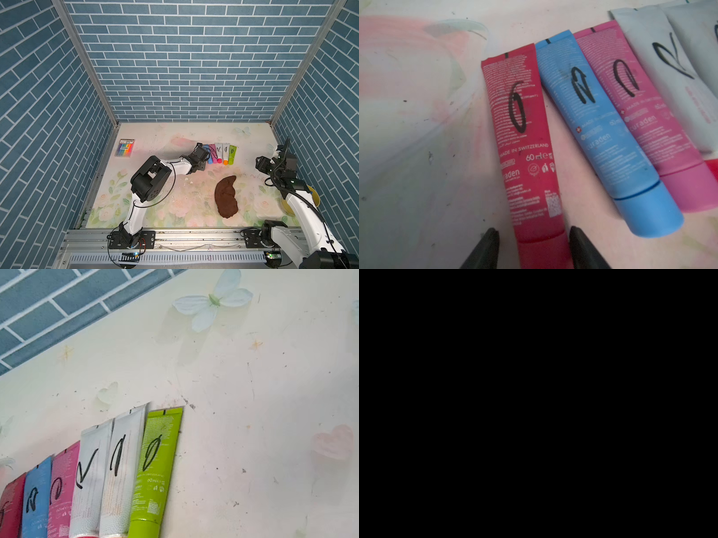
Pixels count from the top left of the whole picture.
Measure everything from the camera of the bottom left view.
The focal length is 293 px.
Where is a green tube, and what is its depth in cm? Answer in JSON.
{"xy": [154, 478], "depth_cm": 30.5}
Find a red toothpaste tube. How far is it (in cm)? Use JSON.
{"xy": [6, 529], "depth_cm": 35.1}
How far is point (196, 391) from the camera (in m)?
0.362
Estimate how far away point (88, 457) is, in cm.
35.5
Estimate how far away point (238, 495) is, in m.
0.290
